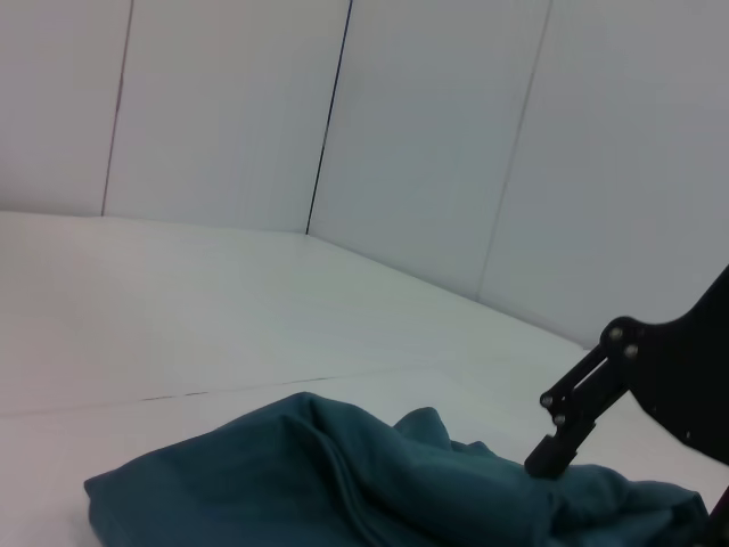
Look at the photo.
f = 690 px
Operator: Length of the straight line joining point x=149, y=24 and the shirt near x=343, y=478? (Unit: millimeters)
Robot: About 843 mm
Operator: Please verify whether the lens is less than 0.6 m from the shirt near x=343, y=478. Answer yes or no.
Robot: Yes
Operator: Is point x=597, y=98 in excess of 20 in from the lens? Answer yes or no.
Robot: Yes
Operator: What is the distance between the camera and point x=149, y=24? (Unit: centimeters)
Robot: About 99.3 cm
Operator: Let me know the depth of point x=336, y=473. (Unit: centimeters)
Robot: About 34.5 cm
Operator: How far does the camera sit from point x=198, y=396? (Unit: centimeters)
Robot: About 47.9 cm
